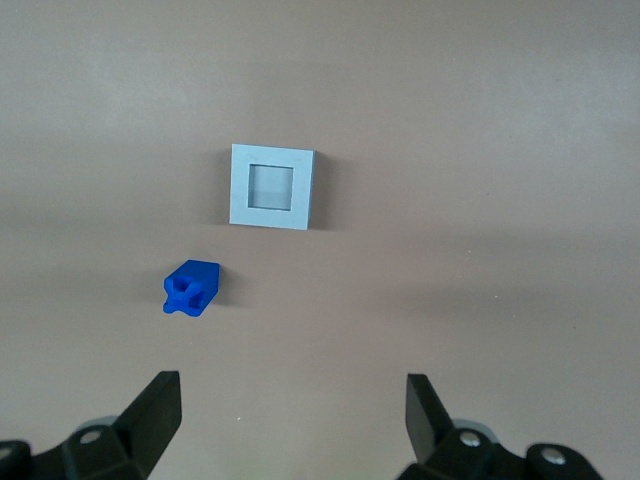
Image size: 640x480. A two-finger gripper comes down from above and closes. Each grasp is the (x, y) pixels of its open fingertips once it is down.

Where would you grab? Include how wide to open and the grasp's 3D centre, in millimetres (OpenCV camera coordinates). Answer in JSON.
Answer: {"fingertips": [[183, 323], [191, 257]], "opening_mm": 90, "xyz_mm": [-173, 64, 485]}

